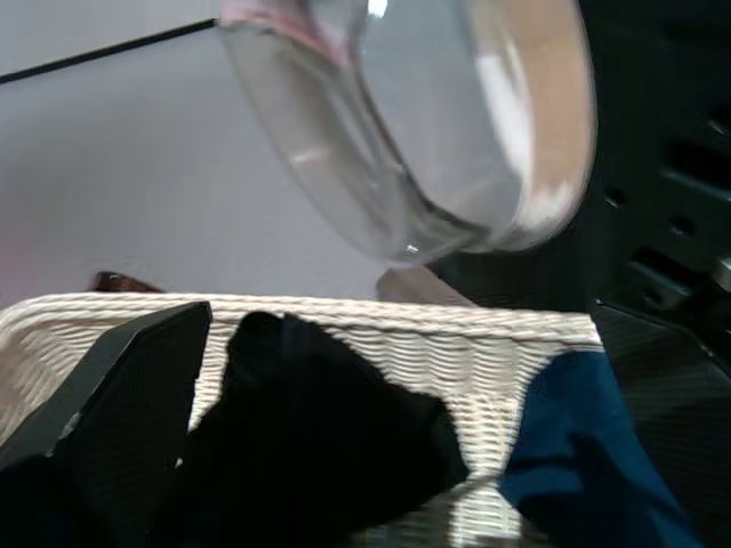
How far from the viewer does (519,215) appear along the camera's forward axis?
9.08 inches

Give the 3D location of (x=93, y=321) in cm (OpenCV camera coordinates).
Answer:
(-18.0, 3.3, 29.7)

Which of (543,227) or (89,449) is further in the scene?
(543,227)

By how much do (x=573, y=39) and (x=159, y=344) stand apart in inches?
6.70

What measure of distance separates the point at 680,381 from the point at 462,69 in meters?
0.160

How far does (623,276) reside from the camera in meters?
0.209

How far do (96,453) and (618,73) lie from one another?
0.183 m

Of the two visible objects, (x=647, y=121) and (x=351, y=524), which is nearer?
(x=647, y=121)

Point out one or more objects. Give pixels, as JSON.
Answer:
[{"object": "glass porthole door", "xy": [456, 127]}]

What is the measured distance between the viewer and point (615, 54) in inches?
5.92

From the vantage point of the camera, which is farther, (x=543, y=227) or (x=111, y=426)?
(x=543, y=227)

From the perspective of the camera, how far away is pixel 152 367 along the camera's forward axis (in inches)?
3.19

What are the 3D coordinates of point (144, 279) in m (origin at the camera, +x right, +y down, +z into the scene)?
(-0.409, 0.012, 0.837)

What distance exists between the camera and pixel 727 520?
2.90 inches

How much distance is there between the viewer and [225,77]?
4.267ft

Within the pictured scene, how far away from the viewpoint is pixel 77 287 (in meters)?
0.874

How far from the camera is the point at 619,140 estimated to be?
0.167 metres

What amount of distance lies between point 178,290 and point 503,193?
2.287ft
